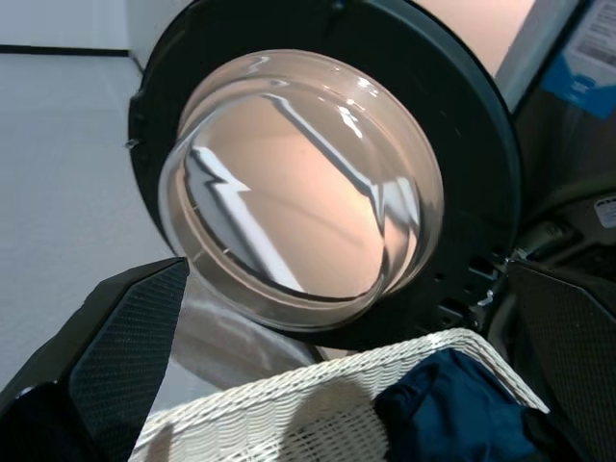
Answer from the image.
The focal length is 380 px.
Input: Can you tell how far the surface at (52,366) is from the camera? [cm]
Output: 6.2 centimeters
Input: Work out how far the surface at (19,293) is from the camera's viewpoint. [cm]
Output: 71.7 centimeters
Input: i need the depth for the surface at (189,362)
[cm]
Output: 69.8 centimeters
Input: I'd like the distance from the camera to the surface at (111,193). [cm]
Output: 98.2 centimeters
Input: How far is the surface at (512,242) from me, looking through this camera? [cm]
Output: 34.0 centimeters
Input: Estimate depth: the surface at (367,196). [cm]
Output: 32.5 centimeters
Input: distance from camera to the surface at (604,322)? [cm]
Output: 7.2 centimeters
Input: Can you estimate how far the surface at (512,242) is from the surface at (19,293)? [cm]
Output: 83.4 centimeters
